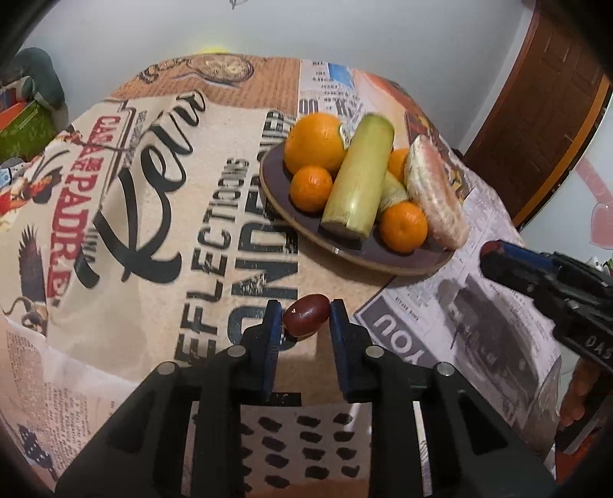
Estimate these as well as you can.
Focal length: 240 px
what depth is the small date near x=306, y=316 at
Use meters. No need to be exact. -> Approx. 0.11 metres
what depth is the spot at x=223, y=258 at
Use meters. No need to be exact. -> Approx. 0.15 metres
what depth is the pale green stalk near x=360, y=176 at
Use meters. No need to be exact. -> Approx. 0.15 metres
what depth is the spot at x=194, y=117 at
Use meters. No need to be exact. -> Approx. 0.22 metres
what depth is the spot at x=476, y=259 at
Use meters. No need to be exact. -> Approx. 0.21 metres
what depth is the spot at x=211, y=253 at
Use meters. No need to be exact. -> Approx. 0.15 metres
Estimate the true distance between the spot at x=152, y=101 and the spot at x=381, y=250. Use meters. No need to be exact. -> Approx. 0.35 metres
